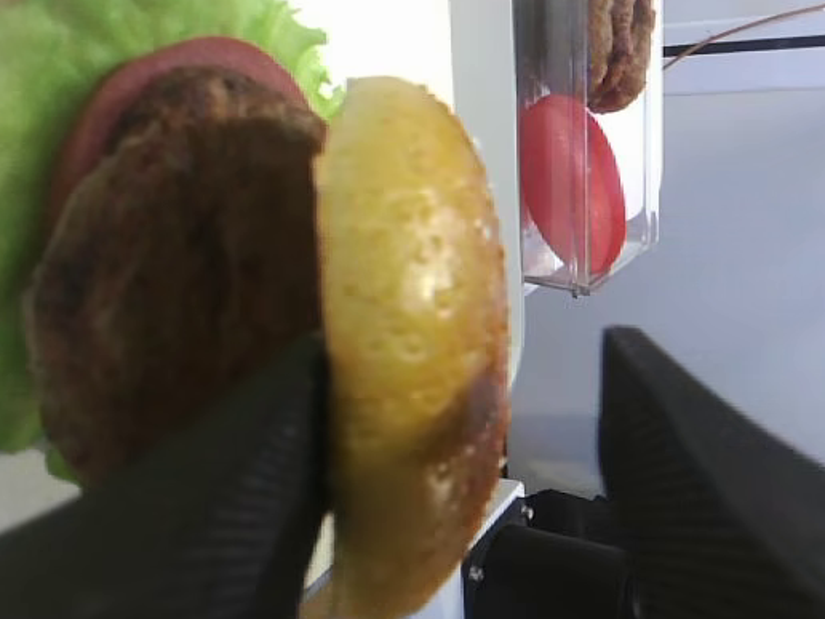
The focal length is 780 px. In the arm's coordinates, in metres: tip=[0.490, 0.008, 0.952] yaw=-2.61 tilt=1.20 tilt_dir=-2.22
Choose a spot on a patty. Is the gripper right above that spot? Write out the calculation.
Patty: at (178, 271)
Going straight down, the gripper lands at: (469, 414)
Offset right in the image ~ -0.011 m
Offset up in the image ~ 0.023 m
Image right, in the arm's axes = (cos(yaw), sin(yaw)) = (cos(-2.61), sin(-2.61)) = (-0.862, -0.507)
Image up, in the arm's axes = (-sin(yaw), cos(yaw)) = (0.507, -0.862)
Move = offset right * image right + offset up * image up = -0.011 * (-0.862, -0.507) + 0.023 * (0.507, -0.862) = (0.021, -0.014) m
New position = tip + move = (0.490, 0.008) + (0.021, -0.014) = (0.511, -0.006) m
Distance to move = sqrt(0.021**2 + (-0.014)**2) = 0.025 m
Lined up (within 0.02 m)? 0.025 >= 0.02, so no
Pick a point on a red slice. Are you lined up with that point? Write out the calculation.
Red slice: at (558, 170)
Going straight down, the gripper lands at: (469, 414)
Offset right in the image ~ 0.196 m
Offset up in the image ~ 0.052 m
Image right, in the arm's axes = (cos(yaw), sin(yaw)) = (cos(-2.61), sin(-2.61)) = (-0.862, -0.507)
Image up, in the arm's axes = (-sin(yaw), cos(yaw)) = (0.507, -0.862)
Move = offset right * image right + offset up * image up = 0.196 * (-0.862, -0.507) + 0.052 * (0.507, -0.862) = (-0.143, -0.144) m
New position = tip + move = (0.490, 0.008) + (-0.143, -0.144) = (0.347, -0.136) m
Distance to move = sqrt((-0.143)**2 + (-0.144)**2) = 0.203 m
Lined up (within 0.02 m)? 0.203 >= 0.02, so no
